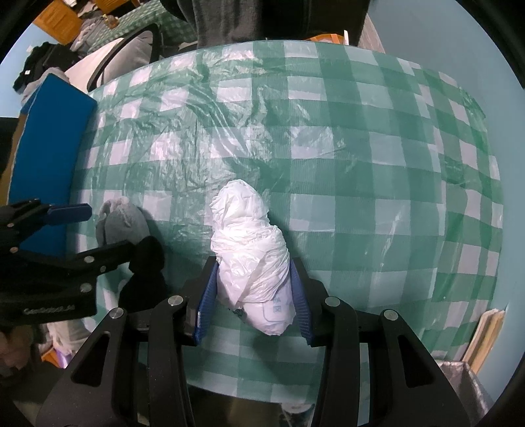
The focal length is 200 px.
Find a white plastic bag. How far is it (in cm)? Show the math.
Position in the image: (250, 249)
Edge pixels: (219, 262), (288, 252)
Size in pixels = sqrt((288 - 219)^2 + (262 - 252)^2) = 70 px
Physical size: about 3.7 cm
Distance from the camera = focal length * physical size / size in pixels = 200 * 3.7 / 70 = 10.6 cm
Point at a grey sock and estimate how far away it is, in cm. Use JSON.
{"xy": [121, 221], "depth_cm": 13.6}
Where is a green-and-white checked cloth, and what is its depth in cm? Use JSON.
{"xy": [365, 151], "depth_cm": 14.5}
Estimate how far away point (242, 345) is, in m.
0.150
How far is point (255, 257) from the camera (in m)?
0.097
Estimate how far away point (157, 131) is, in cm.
18.1
